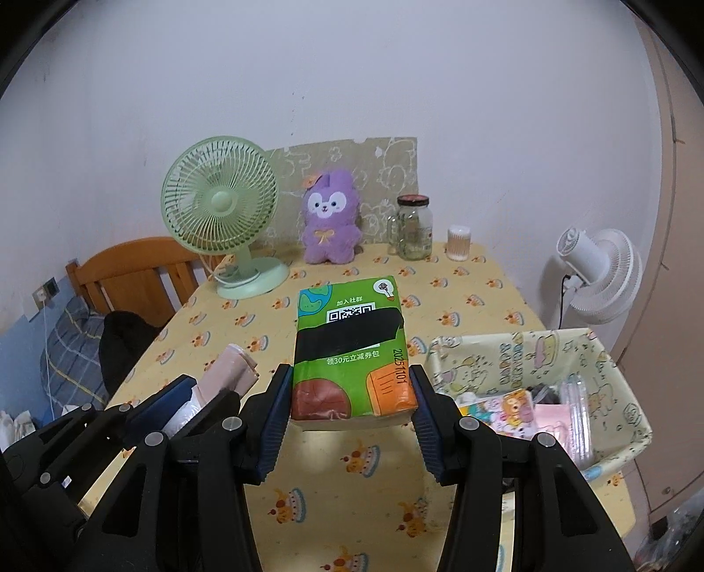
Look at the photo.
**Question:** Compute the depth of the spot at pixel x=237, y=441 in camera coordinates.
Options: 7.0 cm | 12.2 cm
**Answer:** 7.0 cm

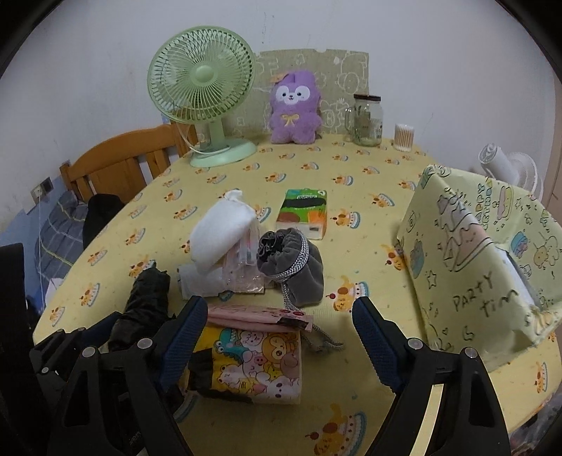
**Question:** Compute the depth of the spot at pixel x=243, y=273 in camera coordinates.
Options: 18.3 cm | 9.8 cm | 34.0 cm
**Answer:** 18.3 cm

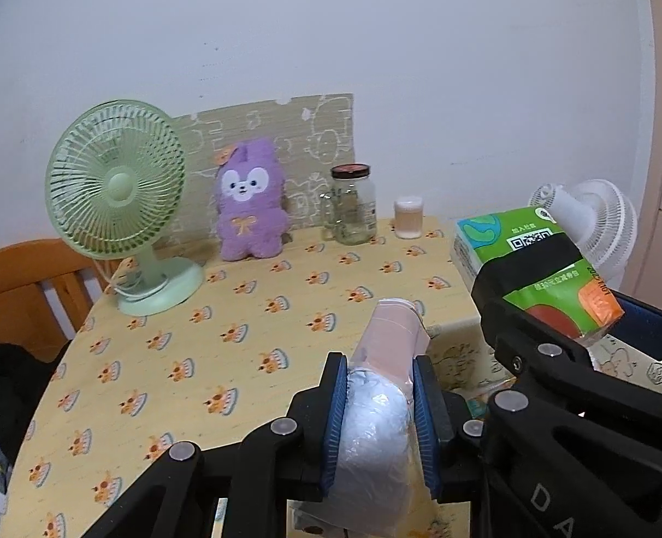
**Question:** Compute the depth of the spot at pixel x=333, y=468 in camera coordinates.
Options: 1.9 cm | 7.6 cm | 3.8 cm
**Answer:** 7.6 cm

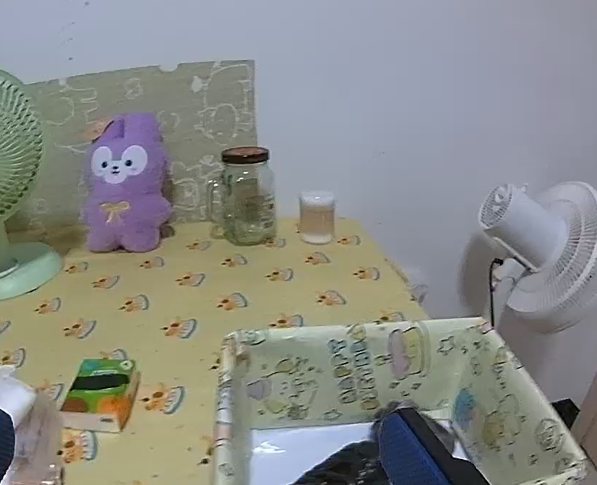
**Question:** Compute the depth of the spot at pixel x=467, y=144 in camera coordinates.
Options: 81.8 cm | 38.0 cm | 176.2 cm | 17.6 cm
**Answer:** 81.8 cm

